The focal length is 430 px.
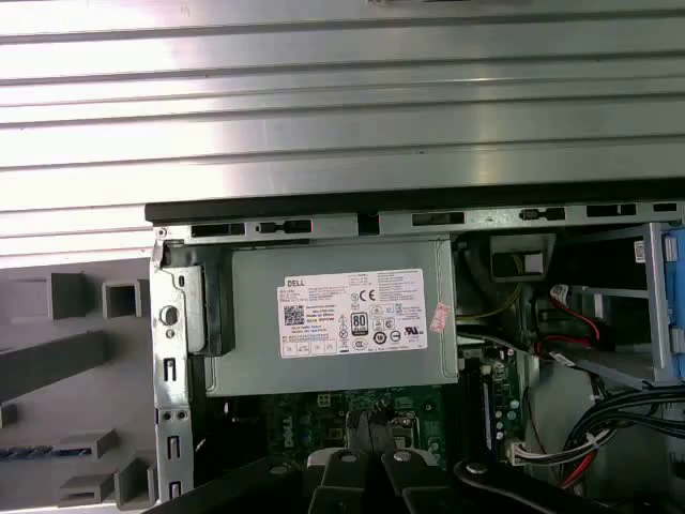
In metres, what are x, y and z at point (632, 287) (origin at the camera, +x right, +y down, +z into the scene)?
(0.170, 0.015, 0.246)

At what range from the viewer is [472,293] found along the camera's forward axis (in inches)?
14.85

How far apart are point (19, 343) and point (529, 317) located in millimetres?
446

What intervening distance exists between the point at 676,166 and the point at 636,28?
134mm

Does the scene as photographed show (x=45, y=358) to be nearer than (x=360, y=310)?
No

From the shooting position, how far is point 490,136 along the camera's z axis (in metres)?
0.39

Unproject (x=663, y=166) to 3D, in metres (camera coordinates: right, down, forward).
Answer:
(0.298, -0.089, 0.389)

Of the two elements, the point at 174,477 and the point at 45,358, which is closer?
the point at 174,477

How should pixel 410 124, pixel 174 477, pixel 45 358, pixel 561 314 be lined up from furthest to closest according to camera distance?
1. pixel 410 124
2. pixel 561 314
3. pixel 45 358
4. pixel 174 477

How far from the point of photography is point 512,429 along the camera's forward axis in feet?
1.17

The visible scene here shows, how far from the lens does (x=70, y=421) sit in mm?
365

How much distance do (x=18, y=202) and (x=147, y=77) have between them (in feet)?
0.53

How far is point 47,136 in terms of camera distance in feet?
1.25

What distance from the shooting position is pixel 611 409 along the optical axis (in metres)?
0.31

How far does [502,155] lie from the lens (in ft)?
1.27

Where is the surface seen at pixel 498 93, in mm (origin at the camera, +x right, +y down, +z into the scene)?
(145, -156, 389)

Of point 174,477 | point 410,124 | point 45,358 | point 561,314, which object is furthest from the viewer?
point 410,124

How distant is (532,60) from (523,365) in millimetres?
280

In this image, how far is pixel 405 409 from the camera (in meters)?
0.36

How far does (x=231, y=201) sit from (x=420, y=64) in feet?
0.87

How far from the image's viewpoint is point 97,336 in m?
0.36

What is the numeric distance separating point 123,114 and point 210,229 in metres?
0.24

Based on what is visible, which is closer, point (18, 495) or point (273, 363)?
point (273, 363)
